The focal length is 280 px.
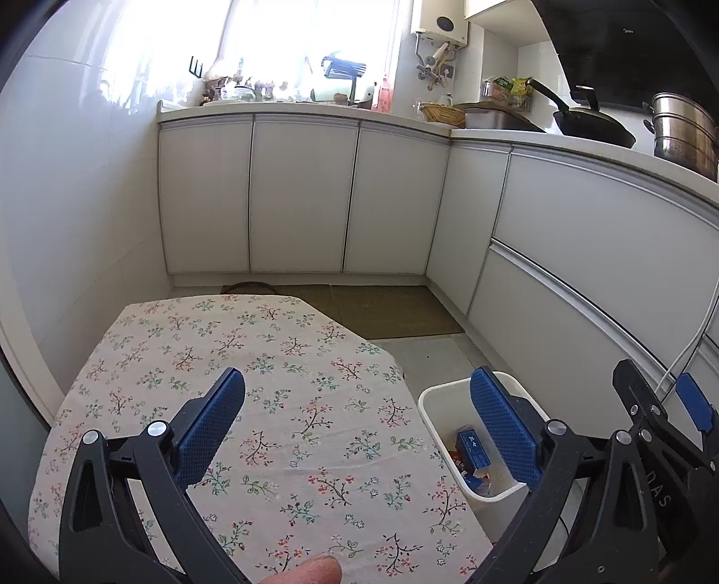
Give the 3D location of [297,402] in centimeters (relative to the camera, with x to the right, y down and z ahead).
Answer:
(-9.1, 16.2, 38.3)

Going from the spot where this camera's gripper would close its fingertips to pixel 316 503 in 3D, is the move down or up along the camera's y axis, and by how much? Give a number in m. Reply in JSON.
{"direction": "down", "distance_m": 0.207}

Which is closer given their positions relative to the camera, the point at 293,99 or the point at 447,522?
the point at 447,522

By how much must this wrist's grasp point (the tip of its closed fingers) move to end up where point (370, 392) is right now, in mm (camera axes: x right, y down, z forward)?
(17, 122, 289)

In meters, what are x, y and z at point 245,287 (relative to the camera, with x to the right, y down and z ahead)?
(-0.500, -0.028, 1.145)

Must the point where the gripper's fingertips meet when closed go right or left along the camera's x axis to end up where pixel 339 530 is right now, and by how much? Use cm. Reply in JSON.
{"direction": "left", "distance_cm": 2.2}

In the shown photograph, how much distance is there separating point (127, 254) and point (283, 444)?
2.722 ft

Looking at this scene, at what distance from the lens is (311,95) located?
130.0cm

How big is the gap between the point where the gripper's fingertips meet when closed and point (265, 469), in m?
0.26

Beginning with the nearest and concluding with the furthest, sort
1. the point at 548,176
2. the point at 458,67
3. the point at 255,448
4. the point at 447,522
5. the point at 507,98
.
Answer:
the point at 447,522
the point at 255,448
the point at 548,176
the point at 507,98
the point at 458,67

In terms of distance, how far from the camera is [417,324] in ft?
3.57

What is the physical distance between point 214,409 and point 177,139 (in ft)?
3.74

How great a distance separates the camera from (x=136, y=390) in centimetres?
32.2

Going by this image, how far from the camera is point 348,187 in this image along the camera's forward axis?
1041 mm

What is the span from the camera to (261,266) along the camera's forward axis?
1125 mm

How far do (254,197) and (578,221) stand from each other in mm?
1071

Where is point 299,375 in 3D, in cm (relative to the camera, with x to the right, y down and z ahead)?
(-9.7, 13.5, 43.5)

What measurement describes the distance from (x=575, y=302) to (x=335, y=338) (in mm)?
581

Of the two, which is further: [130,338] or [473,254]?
[473,254]

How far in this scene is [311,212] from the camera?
1.06 meters

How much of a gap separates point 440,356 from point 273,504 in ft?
2.58

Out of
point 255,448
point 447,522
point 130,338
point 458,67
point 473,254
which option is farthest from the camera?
point 458,67

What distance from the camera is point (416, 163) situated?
1049 millimetres

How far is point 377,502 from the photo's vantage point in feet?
0.85

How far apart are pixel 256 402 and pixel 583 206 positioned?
0.80 metres

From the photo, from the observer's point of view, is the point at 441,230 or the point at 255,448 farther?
the point at 441,230

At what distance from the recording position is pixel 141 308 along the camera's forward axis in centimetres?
50.1
